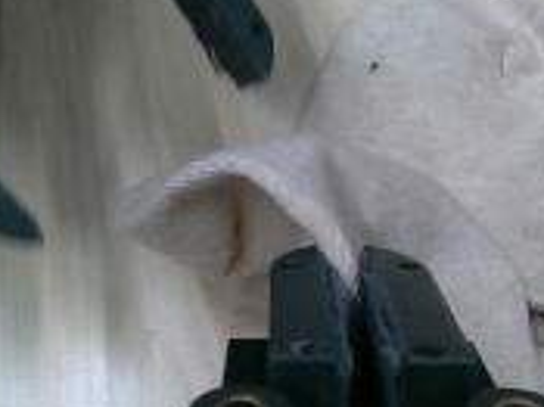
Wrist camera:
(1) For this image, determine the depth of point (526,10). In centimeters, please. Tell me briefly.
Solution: The camera sees point (526,10) at a depth of 21.4 cm.
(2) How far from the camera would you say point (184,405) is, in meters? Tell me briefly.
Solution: In this image, the depth of point (184,405) is roughly 0.157 m.
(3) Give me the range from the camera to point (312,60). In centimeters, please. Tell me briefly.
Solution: The camera is separated from point (312,60) by 21.5 cm.
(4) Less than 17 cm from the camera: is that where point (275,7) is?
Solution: No
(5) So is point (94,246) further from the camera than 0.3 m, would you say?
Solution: No
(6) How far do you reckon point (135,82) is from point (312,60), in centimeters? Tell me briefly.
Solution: distance from point (135,82) to point (312,60) is roughly 5.7 cm
